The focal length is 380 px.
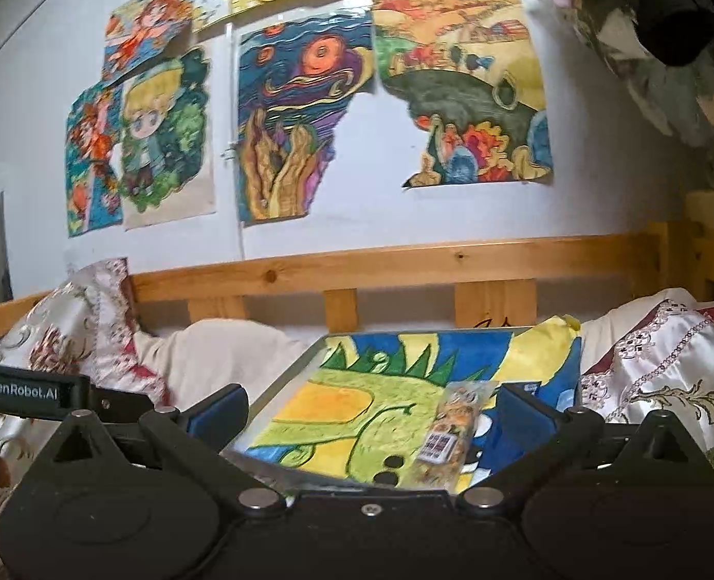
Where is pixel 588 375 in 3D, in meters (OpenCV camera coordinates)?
(0.243, 0.090, 0.344)

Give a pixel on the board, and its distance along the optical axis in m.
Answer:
[337, 413], 0.438 m

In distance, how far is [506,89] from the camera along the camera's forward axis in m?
0.510

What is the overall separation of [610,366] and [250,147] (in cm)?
63.6

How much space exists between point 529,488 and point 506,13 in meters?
0.693

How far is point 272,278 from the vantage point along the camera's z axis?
1.933 ft

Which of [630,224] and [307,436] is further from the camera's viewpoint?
[630,224]

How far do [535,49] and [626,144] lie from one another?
8.43 inches

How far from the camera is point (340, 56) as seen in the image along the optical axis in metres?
0.566

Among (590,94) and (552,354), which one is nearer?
(552,354)

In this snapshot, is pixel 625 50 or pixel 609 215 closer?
pixel 625 50

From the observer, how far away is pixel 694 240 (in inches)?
15.30

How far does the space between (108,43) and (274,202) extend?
2.276 ft

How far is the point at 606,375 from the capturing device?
32.5cm

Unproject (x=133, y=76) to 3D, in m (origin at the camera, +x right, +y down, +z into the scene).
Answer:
(-0.516, -0.488, 0.667)

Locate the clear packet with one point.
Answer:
(453, 434)

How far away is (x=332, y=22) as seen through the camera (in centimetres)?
55.6

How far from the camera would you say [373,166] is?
0.590 meters

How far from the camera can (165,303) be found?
66.4 centimetres
